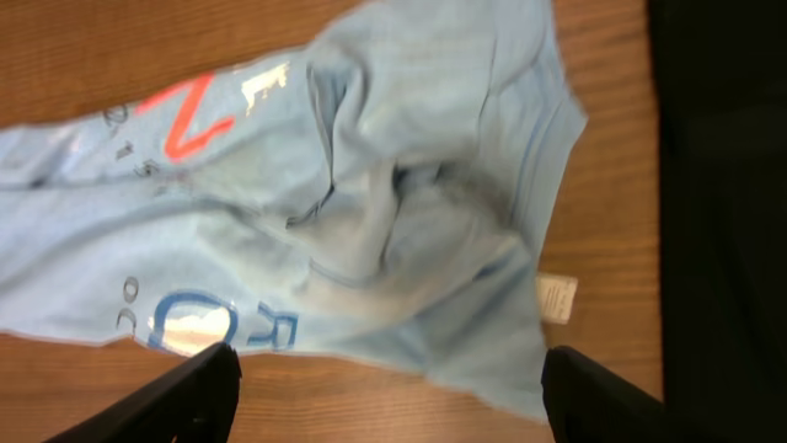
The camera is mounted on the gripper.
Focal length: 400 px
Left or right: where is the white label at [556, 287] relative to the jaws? Right.
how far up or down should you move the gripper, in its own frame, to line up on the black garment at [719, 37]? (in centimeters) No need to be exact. 7 cm up.
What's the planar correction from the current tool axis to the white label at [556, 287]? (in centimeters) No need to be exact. 10 cm right / 6 cm down.
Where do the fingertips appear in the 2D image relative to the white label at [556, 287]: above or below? Below.
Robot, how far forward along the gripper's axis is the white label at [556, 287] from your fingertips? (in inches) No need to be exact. 5 in.
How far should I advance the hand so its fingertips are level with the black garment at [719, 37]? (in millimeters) 139 mm.
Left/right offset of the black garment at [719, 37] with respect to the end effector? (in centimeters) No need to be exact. 16 cm right.
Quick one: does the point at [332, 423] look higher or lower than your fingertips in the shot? Lower.
